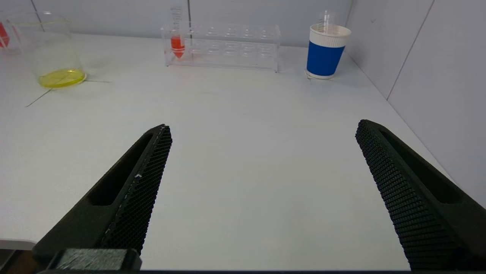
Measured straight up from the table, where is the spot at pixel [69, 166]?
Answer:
Around 0.0 cm.
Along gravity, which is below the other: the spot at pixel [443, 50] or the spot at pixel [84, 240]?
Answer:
The spot at pixel [443, 50].
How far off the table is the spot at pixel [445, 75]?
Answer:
Around 8.9 cm.
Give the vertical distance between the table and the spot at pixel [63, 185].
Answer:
Around 0.0 cm.
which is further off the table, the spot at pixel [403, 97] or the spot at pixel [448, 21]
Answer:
The spot at pixel [448, 21].
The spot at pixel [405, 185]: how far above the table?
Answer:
Around 14.9 cm.
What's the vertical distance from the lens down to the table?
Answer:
Around 21.3 cm.
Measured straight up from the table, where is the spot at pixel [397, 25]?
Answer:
Around 11.2 cm.
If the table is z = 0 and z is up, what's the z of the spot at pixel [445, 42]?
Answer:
Around 12.2 cm.
